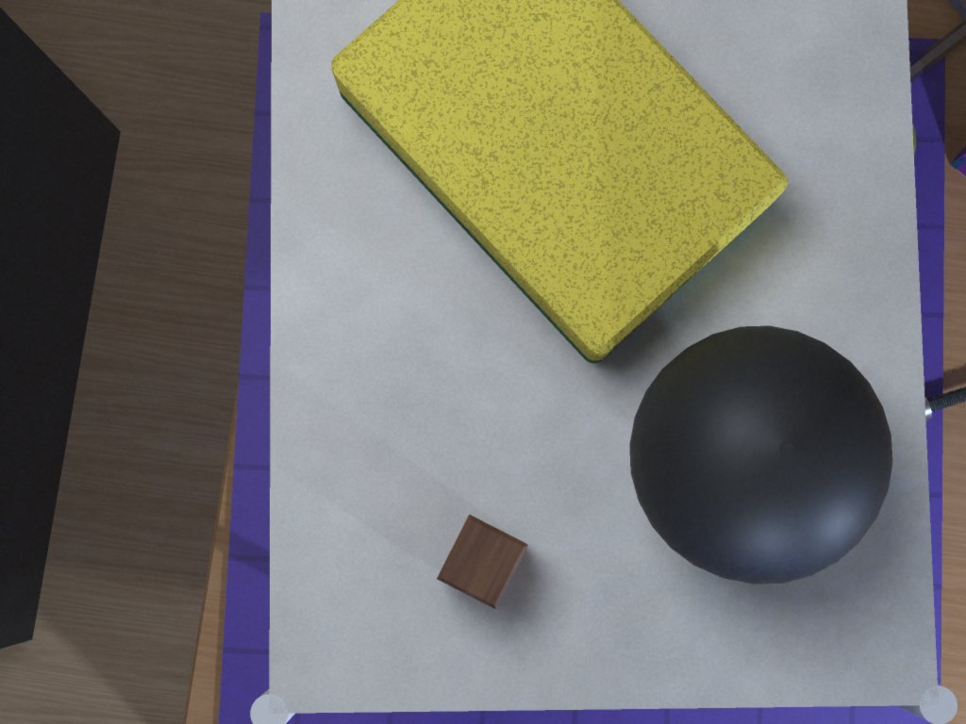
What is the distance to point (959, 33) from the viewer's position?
2.525 ft

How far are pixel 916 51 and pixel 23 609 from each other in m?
1.024

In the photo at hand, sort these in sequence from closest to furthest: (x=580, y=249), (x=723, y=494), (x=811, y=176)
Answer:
(x=723, y=494), (x=580, y=249), (x=811, y=176)

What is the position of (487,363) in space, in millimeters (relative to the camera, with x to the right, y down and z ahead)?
(1, 0, 402)

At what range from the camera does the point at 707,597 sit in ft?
1.295

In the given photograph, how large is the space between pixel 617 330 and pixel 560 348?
30 mm

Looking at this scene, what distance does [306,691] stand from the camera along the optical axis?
1.287 feet

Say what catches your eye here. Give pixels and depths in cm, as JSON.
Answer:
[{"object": "ball", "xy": [760, 454], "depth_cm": 33.3}]

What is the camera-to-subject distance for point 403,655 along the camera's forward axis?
0.393 m

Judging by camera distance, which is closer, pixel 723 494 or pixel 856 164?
pixel 723 494

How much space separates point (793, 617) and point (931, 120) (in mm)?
458

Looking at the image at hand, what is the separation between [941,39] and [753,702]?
0.500 m

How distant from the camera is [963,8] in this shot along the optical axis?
2.532 feet

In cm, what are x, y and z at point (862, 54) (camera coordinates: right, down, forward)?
(11.1, -9.0, 41.1)

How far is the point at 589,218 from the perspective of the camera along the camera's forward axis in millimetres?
379

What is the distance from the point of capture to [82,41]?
1510 mm

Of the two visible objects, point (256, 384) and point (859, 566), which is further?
point (256, 384)

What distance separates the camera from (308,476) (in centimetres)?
39.9
